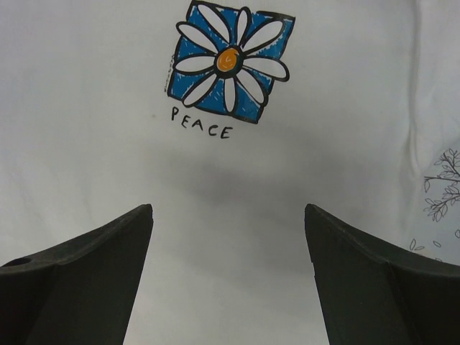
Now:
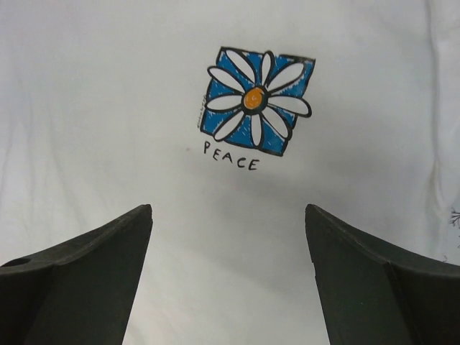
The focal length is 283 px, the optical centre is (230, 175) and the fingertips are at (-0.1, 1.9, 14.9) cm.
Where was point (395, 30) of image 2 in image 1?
out of view
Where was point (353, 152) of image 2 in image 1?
[330, 120]
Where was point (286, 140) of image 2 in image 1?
[262, 106]
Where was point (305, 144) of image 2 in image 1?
[282, 111]
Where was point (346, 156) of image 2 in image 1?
[324, 124]
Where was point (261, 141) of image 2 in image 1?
[235, 107]
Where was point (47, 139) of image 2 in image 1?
out of view
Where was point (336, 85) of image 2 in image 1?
[315, 47]
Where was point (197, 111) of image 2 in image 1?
[164, 72]
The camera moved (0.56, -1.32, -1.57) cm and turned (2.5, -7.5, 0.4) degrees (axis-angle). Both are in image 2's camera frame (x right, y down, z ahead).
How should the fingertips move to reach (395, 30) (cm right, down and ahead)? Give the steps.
Same point in image 1: out of view, so can't triangulate
Depth ≈ 16.9 cm
Right of the camera ≈ 10.0 cm
Down from the camera ≈ -8.8 cm
Offset = (right, down, depth) − fingertips = (10.0, -8.8, 16.9) − (-0.1, 1.9, 14.9) = (10.1, -10.7, 2.0) cm
Would the fingertips close on that exact spot? no
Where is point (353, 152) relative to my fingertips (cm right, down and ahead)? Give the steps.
Same point in image 1: (330, 120)
Lens distortion: small
Without the rotation = (330, 120) rotated by (-2.5, 7.5, -0.4) degrees = (373, 129)
Shift in y = 129 − 152 = -23 px
Pixels from centre = 129 − 175 = -46 px
Depth = (focal length × move down − pixels from centre × move ahead) / shift = (283 × (-1.32) − (-46) × (-1.57)) / (-23) = (-373.56 − 72.22) / (-23) = -445.78 / (-23) = 19.4 cm
Right of the camera = (x − centre x) × depth / focal length = (353 − 230) × 19.4 / 283 = 8.4 cm
Down from the camera = (y − centre y) × depth / focal length = (152 − 175) × 19.4 / 283 = -1.6 cm
Offset = (right, down, depth) − fingertips = (8.4, -1.6, 19.4) − (-0.1, 1.9, 14.9) = (8.5, -3.5, 4.5) cm
Would the fingertips close on that exact spot? no
